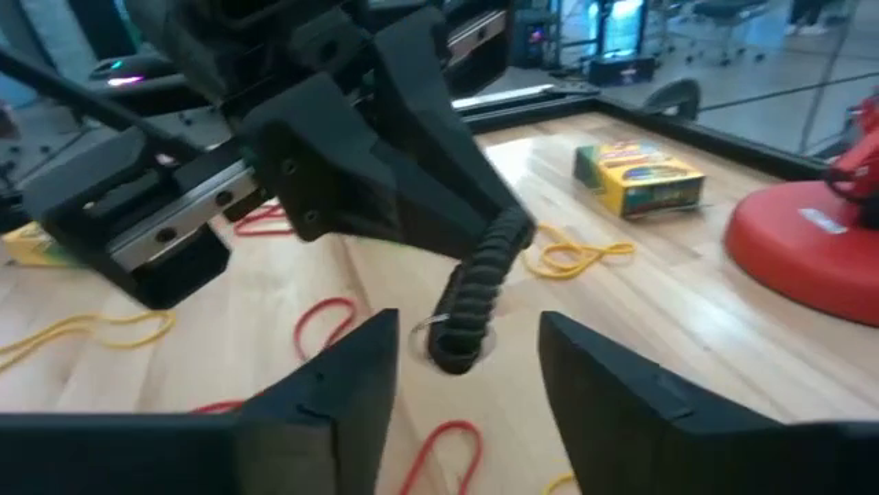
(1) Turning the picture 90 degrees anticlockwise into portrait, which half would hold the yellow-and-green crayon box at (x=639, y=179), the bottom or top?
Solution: top
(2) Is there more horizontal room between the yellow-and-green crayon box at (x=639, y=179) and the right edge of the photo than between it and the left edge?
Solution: no
